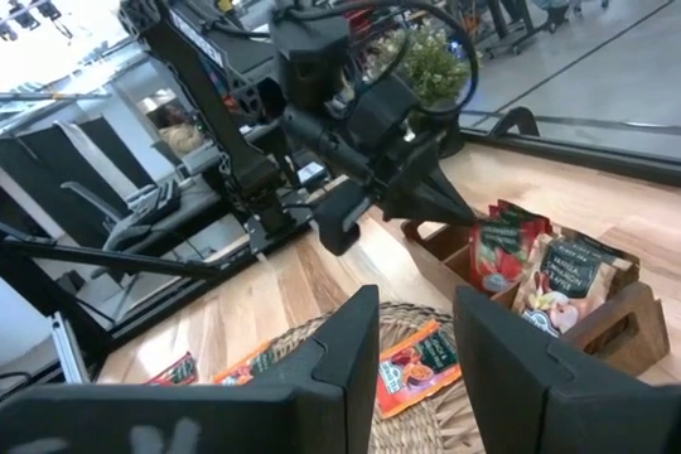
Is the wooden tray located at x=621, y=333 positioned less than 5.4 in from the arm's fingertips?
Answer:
No
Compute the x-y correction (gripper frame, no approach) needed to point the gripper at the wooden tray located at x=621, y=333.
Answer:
5.2 in to the right, 3.4 in down
